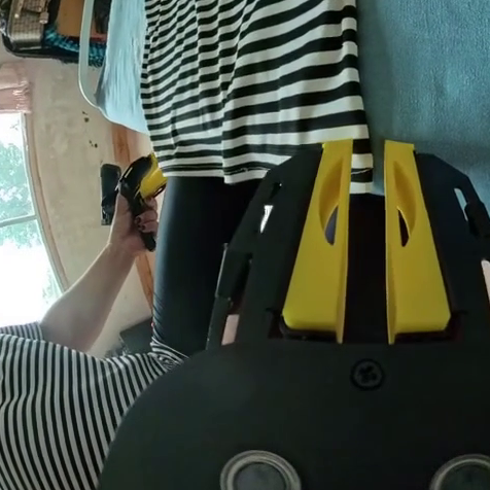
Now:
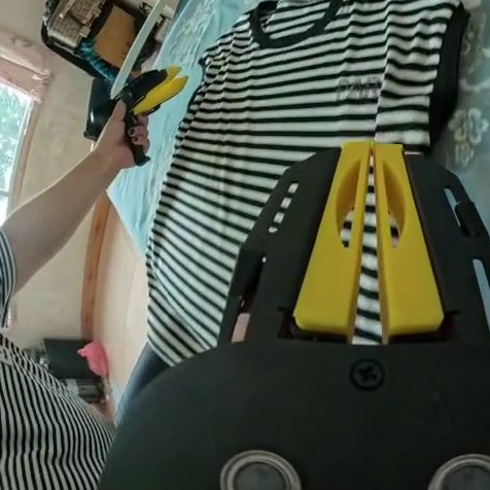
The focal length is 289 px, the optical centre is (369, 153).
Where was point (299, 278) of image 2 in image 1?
on the gripper
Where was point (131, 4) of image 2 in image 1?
out of view
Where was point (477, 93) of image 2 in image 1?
out of view
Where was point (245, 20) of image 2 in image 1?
out of view
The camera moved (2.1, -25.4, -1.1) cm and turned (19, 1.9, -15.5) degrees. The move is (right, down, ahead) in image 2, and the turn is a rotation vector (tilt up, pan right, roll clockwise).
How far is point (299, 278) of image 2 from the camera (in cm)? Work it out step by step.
In image 1: it moves with the camera, so can't triangulate
Depth by eye ≈ 6.7 cm
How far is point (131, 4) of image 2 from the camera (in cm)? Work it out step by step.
In image 1: out of view, so can't triangulate
Depth by eye ≈ 171.2 cm
